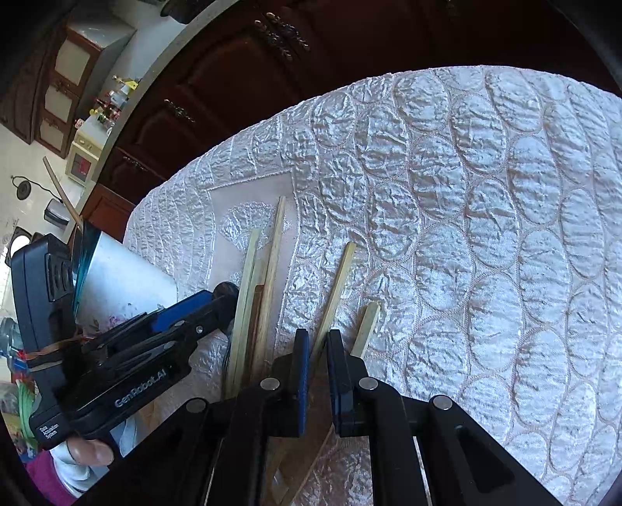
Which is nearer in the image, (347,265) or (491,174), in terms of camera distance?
(491,174)

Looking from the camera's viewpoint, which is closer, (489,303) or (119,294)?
(489,303)

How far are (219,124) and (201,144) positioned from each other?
0.414 ft

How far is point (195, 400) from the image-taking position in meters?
0.066

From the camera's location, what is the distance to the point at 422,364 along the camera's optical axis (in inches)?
3.83

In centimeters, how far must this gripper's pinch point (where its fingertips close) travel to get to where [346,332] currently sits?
1.9

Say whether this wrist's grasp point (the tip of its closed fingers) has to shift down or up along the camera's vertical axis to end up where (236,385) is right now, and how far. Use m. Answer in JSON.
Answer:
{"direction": "down", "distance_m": 0.037}

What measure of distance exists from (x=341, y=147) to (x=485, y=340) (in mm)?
128

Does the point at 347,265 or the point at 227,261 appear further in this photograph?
the point at 227,261

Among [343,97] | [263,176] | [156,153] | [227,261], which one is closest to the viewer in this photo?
[343,97]

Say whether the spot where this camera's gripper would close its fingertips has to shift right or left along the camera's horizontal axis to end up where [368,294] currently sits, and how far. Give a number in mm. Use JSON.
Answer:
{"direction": "right", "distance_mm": 28}

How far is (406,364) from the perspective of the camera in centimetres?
10.2

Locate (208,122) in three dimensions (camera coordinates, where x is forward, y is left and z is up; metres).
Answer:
(0.625, 0.352, 0.516)

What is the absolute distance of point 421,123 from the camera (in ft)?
0.322

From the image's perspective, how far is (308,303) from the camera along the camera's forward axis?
14.0 centimetres

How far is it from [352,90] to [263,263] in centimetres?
13.3

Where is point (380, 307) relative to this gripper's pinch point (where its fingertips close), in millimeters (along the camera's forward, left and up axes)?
(-12, -33, 21)

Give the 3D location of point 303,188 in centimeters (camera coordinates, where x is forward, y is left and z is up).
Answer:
(14.9, 0.6, 5.8)

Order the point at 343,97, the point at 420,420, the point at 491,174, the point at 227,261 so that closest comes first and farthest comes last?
the point at 420,420
the point at 491,174
the point at 343,97
the point at 227,261

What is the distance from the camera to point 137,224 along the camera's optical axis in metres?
0.317

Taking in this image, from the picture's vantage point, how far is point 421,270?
4.39 inches

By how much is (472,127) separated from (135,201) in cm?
146.0

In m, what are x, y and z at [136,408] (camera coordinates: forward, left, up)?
(0.076, 0.082, -0.061)

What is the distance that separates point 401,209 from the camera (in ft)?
0.387

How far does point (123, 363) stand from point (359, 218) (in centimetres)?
15.1

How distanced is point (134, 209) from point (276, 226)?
37.4 centimetres

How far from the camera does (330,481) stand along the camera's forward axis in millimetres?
93
